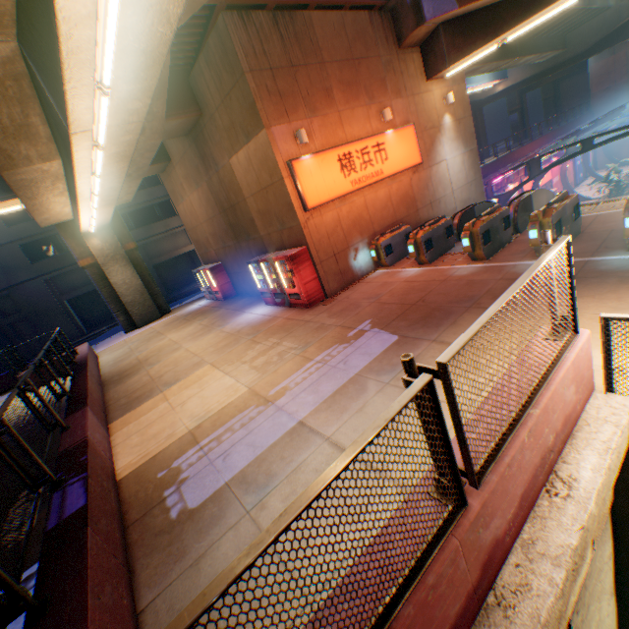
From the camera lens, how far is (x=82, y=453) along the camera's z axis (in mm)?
5379

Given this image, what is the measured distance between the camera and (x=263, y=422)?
236 inches

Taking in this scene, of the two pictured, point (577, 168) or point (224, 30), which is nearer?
point (224, 30)

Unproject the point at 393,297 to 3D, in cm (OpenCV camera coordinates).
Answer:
(235, -51, 936)

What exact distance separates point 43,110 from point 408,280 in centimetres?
1034

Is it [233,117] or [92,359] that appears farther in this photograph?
[92,359]

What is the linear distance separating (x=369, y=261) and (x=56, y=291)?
27428 millimetres

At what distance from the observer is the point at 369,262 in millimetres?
12586

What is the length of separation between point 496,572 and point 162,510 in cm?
452

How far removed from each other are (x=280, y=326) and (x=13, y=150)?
26.9ft

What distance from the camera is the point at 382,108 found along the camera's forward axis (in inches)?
490

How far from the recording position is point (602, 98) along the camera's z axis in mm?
37719

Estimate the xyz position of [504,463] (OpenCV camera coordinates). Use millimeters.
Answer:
(1581, 1238, 2615)

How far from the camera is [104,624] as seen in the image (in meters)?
2.82

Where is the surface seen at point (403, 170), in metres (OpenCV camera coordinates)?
(3.71, -6.00, 13.10)

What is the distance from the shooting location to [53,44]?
13.5ft

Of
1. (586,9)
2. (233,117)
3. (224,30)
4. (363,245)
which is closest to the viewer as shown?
(224,30)

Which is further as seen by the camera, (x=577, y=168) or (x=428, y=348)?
(x=577, y=168)

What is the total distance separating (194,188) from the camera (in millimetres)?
15844

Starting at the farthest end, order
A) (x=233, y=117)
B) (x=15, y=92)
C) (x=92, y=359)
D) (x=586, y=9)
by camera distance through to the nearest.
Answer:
(x=586, y=9) → (x=92, y=359) → (x=233, y=117) → (x=15, y=92)

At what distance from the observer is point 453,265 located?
32.6 ft

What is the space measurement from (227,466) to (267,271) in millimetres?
8513

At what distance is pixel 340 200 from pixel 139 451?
9787mm
